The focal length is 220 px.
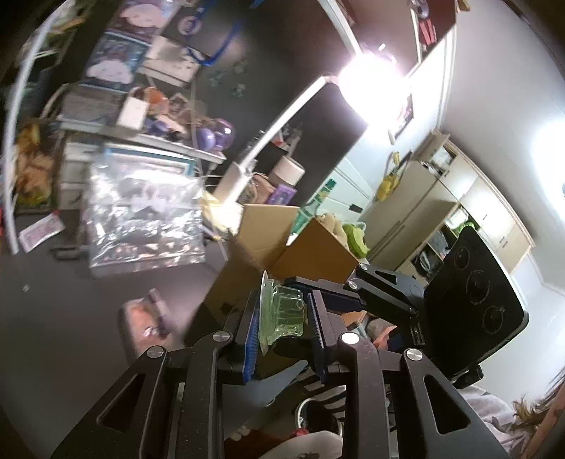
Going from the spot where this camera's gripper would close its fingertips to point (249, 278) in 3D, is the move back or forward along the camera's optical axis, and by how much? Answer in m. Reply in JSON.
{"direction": "forward", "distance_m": 0.112}

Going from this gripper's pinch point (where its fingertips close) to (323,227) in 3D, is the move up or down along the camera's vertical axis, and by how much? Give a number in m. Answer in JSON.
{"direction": "up", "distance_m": 0.056}

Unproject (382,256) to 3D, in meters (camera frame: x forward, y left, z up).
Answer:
(2.660, -1.333, -0.213)

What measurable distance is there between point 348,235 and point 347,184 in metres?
0.646

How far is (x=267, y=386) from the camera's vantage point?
0.883 ft

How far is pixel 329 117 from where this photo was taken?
642 mm

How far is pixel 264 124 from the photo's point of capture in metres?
0.629

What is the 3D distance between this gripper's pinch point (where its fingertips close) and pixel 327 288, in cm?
3.0

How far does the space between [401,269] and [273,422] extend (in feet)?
8.182

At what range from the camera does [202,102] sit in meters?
0.443

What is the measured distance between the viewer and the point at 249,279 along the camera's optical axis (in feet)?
0.805

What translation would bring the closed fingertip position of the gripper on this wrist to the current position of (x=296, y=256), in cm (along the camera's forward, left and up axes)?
(24.7, -2.6, 0.7)

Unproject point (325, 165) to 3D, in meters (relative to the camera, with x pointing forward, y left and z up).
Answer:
(0.674, -0.144, 0.248)

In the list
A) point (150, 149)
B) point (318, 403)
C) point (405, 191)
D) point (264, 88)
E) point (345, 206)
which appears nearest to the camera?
point (150, 149)

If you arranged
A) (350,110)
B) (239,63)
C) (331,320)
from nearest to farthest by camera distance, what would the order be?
(331,320)
(239,63)
(350,110)

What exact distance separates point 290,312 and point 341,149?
0.648m

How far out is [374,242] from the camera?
106.29 inches

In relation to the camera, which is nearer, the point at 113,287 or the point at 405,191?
the point at 113,287

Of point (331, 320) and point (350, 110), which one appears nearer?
point (331, 320)

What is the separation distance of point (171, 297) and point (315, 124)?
2.233 feet

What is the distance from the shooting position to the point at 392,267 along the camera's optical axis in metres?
2.598

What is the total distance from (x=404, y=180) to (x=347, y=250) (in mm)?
2640

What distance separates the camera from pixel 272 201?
2.172 ft

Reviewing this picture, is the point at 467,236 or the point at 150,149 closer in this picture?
the point at 467,236

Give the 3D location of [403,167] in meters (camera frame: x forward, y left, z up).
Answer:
(2.151, -1.417, 0.853)

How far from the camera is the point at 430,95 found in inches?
49.57
